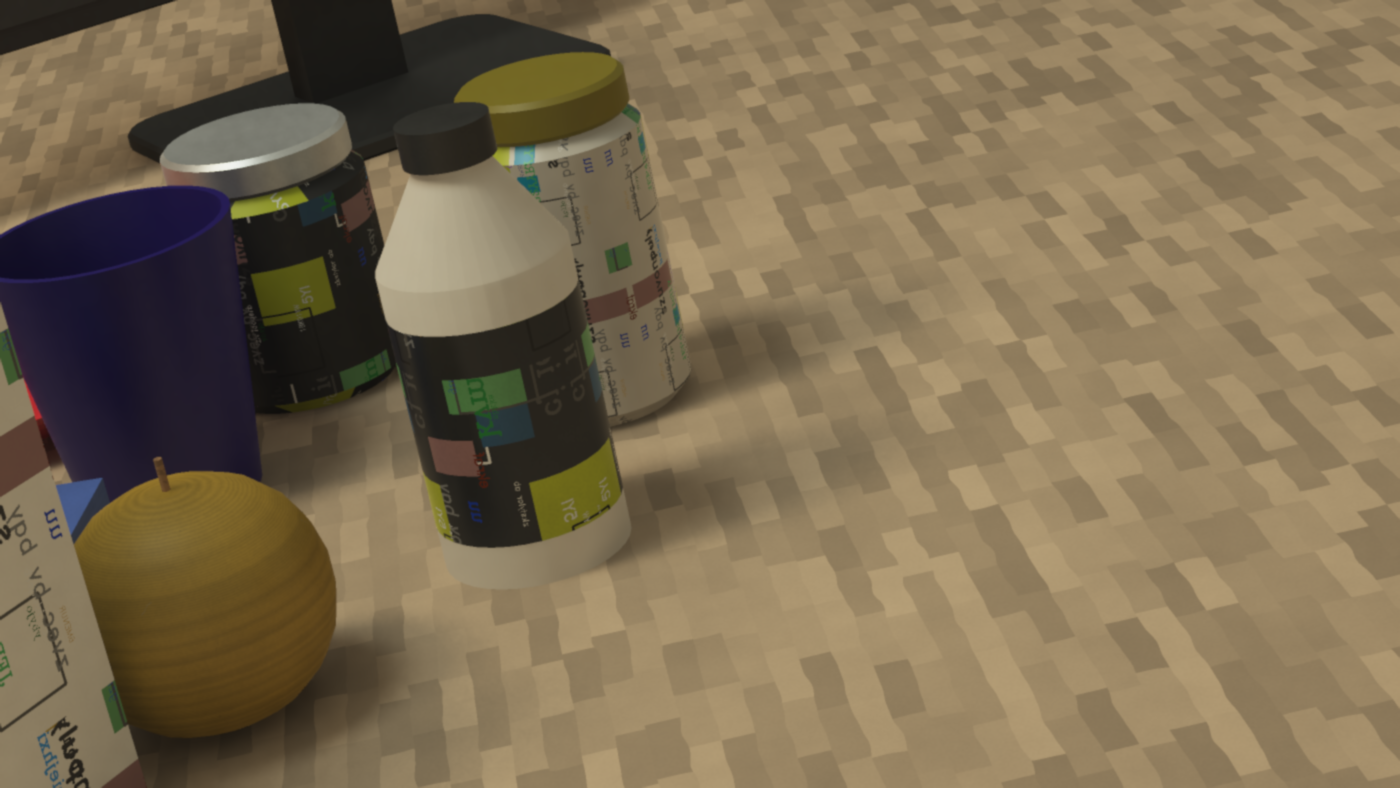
Depth-wise, the surface at (701, 193) exceeds the cup at (134, 334) by 27.2 centimeters.
Along the camera's viewing axis, the bottle at (496, 363) is 84.9 centimeters out.
Of the surface at (333, 36) and the surface at (170, 312), the one farther from the camera is the surface at (333, 36).
Relative to the camera, the jar at (297, 249) sits at a depth of 102.6 centimeters.
Of the surface at (293, 13) and the surface at (293, 371), the camera is closer to the surface at (293, 371).
Measured in 3D, the distance from the bottle at (496, 363) to the cup at (134, 334) is 15.5 centimeters.
